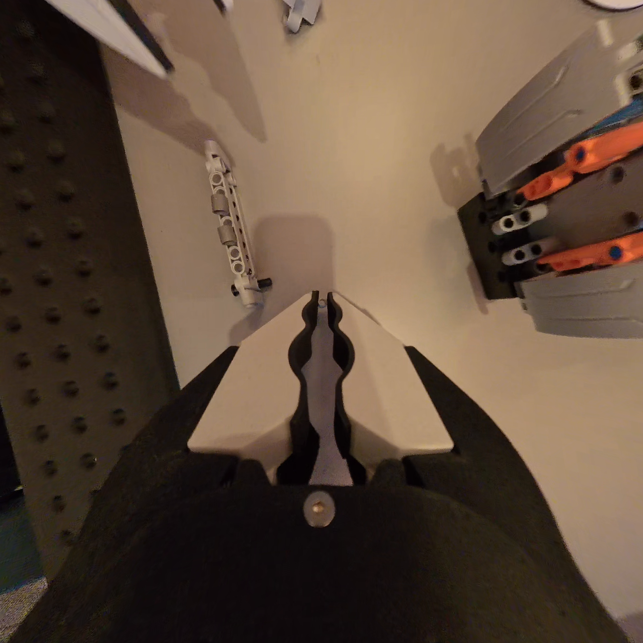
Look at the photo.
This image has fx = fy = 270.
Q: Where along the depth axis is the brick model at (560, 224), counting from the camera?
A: 4.6 inches
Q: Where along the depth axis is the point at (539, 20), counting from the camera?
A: 6.0 inches
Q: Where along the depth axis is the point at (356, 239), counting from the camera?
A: 6.5 inches
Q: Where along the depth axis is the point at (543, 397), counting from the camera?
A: 6.4 inches
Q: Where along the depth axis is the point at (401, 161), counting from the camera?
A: 6.4 inches
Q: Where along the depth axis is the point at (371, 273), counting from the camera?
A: 6.5 inches
